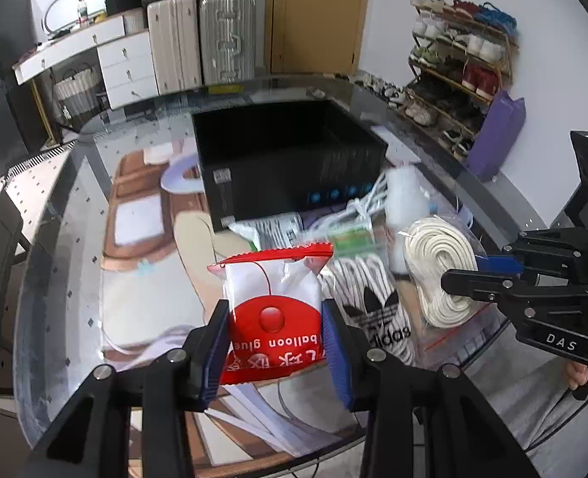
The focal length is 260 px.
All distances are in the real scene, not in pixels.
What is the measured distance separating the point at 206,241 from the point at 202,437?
16.4 cm

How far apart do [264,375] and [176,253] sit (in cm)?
15.2

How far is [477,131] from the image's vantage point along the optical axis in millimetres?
1071

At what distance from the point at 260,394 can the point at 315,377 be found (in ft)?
0.131

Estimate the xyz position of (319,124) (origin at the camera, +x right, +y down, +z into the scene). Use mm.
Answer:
(35, -148, 311)

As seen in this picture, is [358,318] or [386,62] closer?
[358,318]

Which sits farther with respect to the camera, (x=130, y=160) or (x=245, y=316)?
(x=130, y=160)

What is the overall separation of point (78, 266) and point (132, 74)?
1.598 m

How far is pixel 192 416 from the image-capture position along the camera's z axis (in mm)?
132

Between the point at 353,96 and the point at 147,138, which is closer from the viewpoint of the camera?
the point at 147,138

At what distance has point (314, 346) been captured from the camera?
0.354 feet

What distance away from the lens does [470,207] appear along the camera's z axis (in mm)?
304

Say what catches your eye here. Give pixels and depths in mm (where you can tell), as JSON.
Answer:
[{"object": "glass table", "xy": [69, 254]}, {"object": "shoe rack", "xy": [458, 65], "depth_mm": 1027}, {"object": "printed pouch", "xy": [274, 228], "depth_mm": 235}, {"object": "black open box", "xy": [287, 158], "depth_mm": 195}, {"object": "purple bag", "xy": [497, 132]}]

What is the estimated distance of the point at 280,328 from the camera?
0.107 metres

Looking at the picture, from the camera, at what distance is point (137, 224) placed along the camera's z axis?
0.228m

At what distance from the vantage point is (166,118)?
40.9cm

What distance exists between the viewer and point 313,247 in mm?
125

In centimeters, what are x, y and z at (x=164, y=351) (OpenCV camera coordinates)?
(-9.3, 8.3, 15.8)
